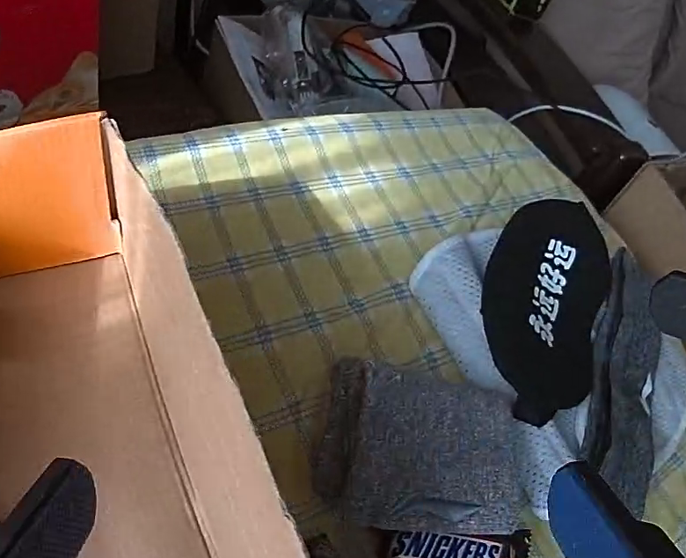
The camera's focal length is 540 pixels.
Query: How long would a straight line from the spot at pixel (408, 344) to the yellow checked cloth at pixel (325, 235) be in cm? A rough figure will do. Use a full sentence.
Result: The segment joining the spot at pixel (408, 344) and the yellow checked cloth at pixel (325, 235) has a length of 9 centimetres.
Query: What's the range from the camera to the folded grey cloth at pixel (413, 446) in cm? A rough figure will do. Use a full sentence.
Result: Measured from the camera, the folded grey cloth at pixel (413, 446) is 24 centimetres away.
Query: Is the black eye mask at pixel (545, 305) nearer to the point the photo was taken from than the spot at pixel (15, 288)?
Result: nope
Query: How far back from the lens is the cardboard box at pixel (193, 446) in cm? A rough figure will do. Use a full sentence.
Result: The cardboard box at pixel (193, 446) appears at a camera distance of 21 centimetres.
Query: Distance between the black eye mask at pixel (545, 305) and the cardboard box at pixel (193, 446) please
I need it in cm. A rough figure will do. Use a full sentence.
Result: The straight-line distance between the black eye mask at pixel (545, 305) and the cardboard box at pixel (193, 446) is 23 centimetres.
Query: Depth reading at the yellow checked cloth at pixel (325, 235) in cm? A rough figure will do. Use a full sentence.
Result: From where the picture was taken, the yellow checked cloth at pixel (325, 235) is about 34 centimetres away.
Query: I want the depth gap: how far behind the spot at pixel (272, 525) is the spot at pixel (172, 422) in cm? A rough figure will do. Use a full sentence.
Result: Taking the spot at pixel (272, 525) as the reference, the spot at pixel (172, 422) is farther away by 9 centimetres.
